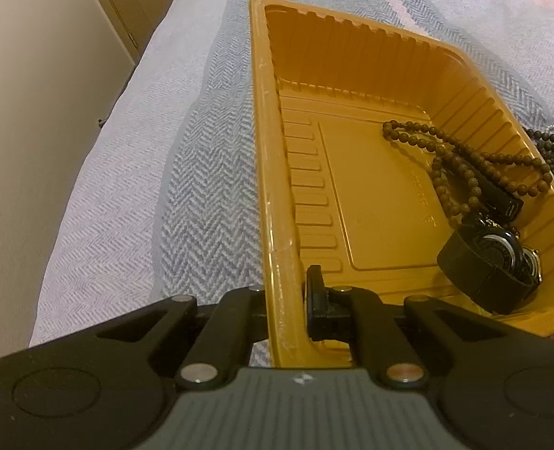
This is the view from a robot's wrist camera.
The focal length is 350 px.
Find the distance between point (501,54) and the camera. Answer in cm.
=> I'd say 31.9 cm.
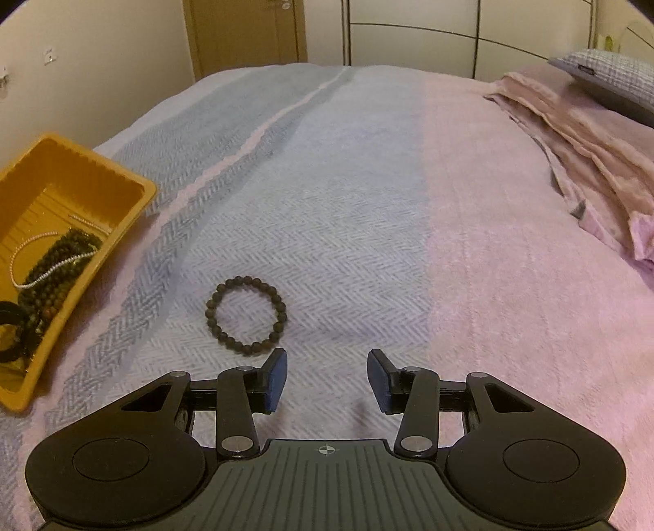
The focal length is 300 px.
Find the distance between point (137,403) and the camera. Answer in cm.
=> I'd say 6.8 cm.
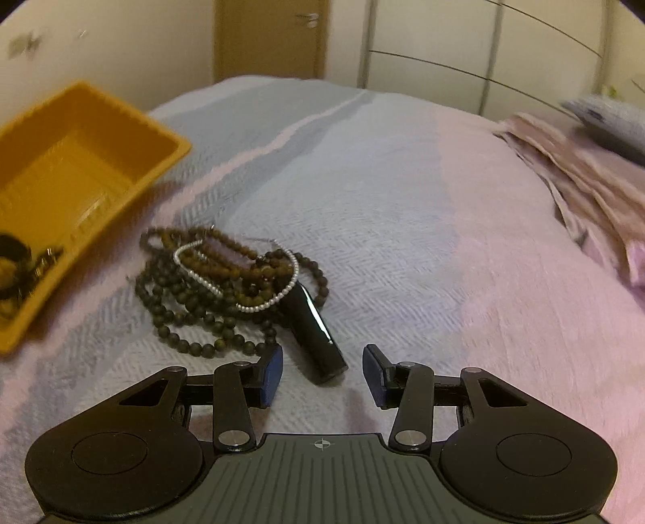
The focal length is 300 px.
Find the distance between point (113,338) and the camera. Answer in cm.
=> I'd say 15.9 cm.
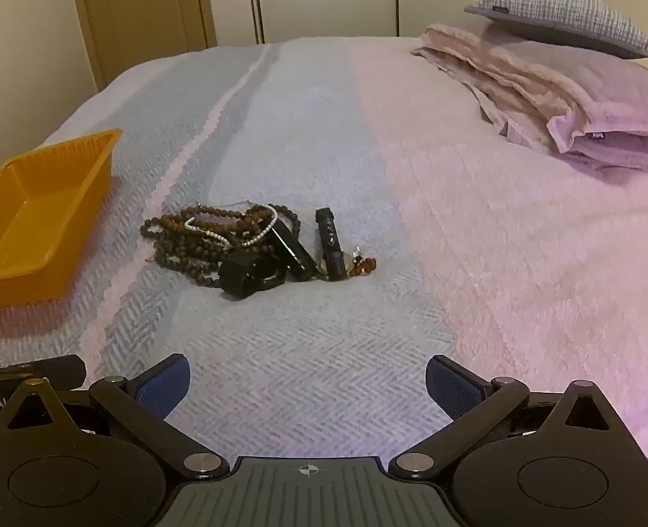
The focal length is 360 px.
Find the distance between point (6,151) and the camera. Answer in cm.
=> I'd say 120.2 cm.
